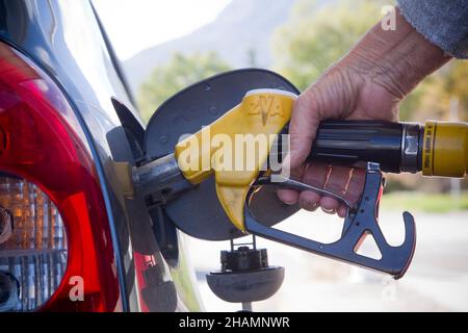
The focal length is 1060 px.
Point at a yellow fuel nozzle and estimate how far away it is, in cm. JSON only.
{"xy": [236, 147], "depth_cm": 114.8}
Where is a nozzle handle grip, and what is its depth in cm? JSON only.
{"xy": [359, 144], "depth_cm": 113.7}
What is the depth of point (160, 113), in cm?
125.2
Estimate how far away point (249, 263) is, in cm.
120.3
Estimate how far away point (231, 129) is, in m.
1.150
